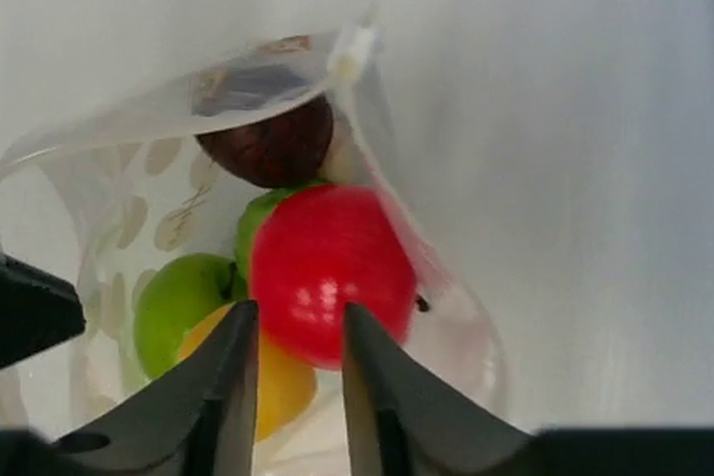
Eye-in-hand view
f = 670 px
With a gradient filter shading the upper part of the frame, which of the dark maroon fruit located at (274,153) or the red fruit located at (327,251) receives heavier shading?
1. the dark maroon fruit
2. the red fruit
-> 1
Sweeping your gaze up the frame from its lower edge, which would you notice first, the yellow toy fruit located at (286,378) or the dark maroon fruit located at (274,153)?
1. the yellow toy fruit
2. the dark maroon fruit
-> 1
